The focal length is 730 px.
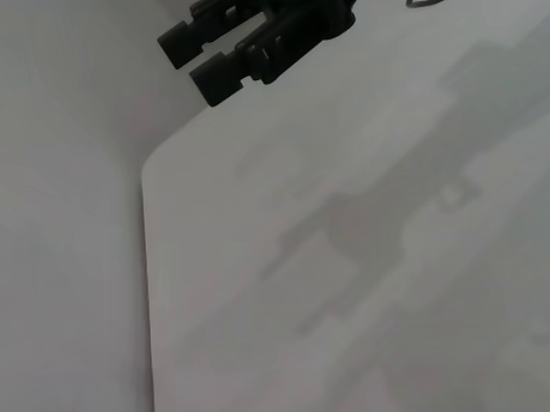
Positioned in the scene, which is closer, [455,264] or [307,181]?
[455,264]

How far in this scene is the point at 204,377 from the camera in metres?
0.48

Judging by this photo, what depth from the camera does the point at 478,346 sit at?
0.36 meters

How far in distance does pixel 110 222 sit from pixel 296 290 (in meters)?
0.22

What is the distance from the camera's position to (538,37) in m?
0.45

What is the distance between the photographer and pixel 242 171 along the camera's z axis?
1.932 feet

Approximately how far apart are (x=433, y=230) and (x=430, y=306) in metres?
0.05

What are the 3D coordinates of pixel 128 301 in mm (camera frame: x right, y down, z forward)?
(-116, 76, 573)

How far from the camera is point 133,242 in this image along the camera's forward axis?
0.63 m

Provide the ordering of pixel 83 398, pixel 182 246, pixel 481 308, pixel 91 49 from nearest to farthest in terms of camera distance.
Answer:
pixel 481 308
pixel 83 398
pixel 182 246
pixel 91 49

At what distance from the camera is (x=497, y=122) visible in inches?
16.95

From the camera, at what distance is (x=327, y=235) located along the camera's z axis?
47.7 cm

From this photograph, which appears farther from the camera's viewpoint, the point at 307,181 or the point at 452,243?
the point at 307,181

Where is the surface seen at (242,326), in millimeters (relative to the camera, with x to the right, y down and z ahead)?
(-21, 80, 482)

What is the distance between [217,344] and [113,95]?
387 millimetres

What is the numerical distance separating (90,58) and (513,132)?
0.51m

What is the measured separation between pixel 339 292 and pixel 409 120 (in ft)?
0.42

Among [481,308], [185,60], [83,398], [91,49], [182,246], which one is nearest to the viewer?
[185,60]

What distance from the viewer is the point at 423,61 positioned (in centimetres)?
51.0

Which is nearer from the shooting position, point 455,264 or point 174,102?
point 455,264

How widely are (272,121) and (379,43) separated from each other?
4.14 inches

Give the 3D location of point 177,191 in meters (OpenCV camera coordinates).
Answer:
(-0.085, -0.013, 0.638)

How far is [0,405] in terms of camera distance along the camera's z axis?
1.323 feet
